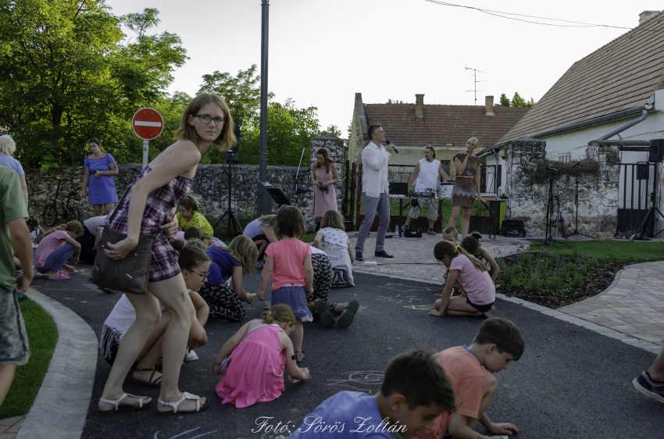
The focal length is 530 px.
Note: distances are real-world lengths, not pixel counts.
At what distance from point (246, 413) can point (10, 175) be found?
1850mm

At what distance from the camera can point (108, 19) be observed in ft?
61.7

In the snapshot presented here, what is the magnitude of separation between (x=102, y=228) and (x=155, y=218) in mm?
310

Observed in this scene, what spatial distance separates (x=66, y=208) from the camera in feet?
48.4

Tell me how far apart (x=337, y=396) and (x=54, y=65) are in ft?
62.8

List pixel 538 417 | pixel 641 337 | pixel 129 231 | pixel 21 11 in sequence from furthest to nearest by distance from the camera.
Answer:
1. pixel 21 11
2. pixel 641 337
3. pixel 538 417
4. pixel 129 231

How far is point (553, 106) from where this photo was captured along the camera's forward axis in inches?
937

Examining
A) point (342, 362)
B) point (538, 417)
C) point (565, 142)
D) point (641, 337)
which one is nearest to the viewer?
point (538, 417)

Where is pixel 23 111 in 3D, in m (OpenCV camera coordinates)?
(-10.95, -3.84, 18.64)

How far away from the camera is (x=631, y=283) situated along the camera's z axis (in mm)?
7328

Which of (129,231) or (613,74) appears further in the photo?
(613,74)

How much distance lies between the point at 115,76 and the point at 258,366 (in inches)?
718

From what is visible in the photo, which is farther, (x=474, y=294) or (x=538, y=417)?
(x=474, y=294)

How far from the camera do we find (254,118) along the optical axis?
35.2 m

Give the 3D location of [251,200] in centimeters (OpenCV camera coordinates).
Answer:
(-220, -52, 1433)

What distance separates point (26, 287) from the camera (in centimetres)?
267

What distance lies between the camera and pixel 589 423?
3139 mm

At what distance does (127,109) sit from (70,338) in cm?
1677

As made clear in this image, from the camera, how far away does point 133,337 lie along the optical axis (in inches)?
117

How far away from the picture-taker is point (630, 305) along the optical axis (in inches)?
242

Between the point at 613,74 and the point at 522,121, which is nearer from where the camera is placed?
the point at 613,74

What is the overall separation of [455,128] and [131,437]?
3683cm

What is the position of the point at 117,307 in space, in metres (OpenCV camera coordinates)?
(-1.54, 0.63, 3.79)
